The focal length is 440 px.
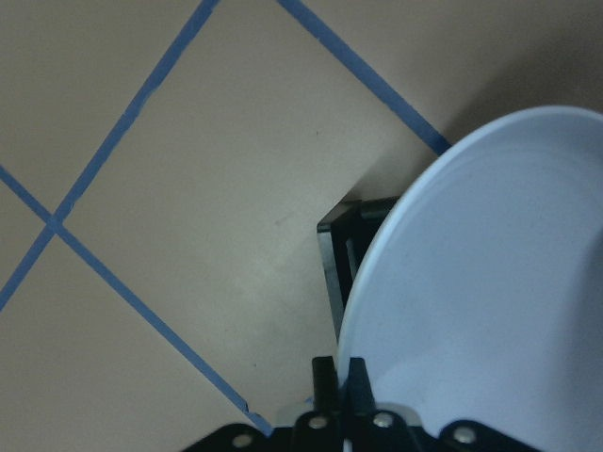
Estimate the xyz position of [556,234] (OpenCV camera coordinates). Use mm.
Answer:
(114, 3, 197)

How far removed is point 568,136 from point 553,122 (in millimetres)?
13

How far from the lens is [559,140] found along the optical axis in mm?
175

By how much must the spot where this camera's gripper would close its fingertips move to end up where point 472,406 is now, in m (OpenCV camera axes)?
(0.065, 0.025, 0.040)

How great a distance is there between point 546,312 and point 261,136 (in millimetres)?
191

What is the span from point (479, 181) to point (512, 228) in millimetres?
31

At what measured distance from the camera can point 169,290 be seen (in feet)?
1.06

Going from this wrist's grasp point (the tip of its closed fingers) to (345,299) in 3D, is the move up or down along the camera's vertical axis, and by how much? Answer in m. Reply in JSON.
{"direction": "up", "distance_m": 0.022}

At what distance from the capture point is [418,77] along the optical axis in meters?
0.26

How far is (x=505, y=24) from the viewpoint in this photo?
0.24m

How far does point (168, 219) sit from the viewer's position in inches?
12.26

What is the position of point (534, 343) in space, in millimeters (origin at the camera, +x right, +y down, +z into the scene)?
(111, 55, 210)

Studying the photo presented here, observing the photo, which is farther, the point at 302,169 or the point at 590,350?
the point at 302,169

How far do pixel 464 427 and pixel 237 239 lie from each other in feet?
0.71

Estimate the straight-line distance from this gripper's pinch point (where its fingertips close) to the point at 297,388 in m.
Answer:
0.17

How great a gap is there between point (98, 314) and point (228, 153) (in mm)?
170

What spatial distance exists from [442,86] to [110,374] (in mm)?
325

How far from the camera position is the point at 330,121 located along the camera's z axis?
0.27m

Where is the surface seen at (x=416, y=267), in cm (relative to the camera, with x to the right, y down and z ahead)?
(4.5, 1.6, 17.4)

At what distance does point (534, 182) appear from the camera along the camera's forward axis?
183 mm

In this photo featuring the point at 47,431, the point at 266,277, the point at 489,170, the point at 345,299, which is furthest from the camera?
the point at 47,431

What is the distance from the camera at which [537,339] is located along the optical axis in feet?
0.69

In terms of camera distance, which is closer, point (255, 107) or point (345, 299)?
point (345, 299)

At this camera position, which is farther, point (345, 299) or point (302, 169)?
point (302, 169)

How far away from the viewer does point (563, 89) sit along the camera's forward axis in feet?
0.79

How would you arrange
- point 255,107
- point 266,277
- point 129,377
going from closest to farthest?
point 255,107 → point 266,277 → point 129,377

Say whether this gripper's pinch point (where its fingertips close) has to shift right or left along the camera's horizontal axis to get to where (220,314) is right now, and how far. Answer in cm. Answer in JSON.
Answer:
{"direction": "left", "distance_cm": 7.3}
